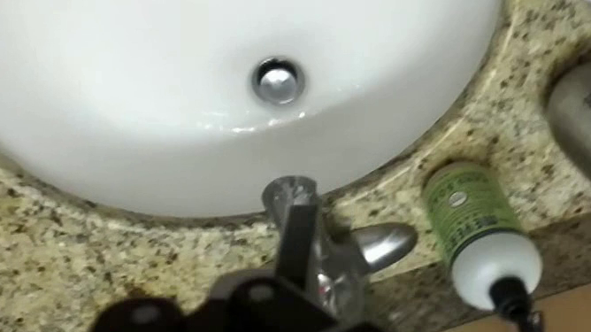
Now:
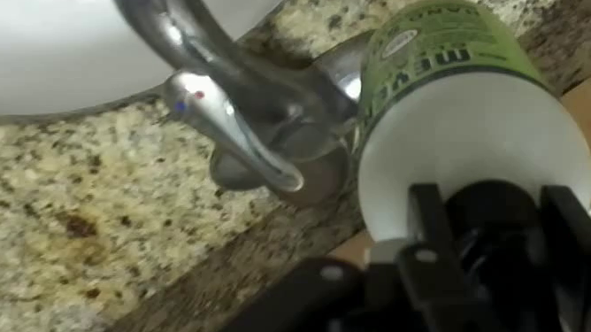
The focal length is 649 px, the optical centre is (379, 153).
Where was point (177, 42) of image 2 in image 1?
hidden
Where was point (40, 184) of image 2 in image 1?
[125, 262]
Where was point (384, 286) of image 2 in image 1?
on the gripper
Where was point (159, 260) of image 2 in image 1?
hidden
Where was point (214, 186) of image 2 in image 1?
hidden
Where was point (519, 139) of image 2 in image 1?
out of view
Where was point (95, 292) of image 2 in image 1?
out of view
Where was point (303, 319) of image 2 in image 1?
on the gripper
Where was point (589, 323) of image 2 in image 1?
on the gripper
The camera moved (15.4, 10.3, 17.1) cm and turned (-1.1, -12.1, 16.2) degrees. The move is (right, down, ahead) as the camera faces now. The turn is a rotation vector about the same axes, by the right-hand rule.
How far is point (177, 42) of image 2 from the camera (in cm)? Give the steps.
Same point in image 1: hidden, so can't triangulate
Depth: about 31.0 cm
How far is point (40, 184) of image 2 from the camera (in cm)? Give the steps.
Same point in image 1: (125, 262)
Lens distortion: small
With the camera's turn undone = (125, 262) rotated by (1.1, 12.1, -16.2) degrees = (308, 288)
Shift in x = 308 - 40 = 268 px
Pixels from centre = 308 - 379 = -71 px
Depth = (focal length * move right - pixels from centre * move ahead) / shift = (649 * 15.4 - (-71) * 17.1) / 268 = (9994.6 - (-1214.1)) / 268 = 11208.7 / 268 = 41.8 cm
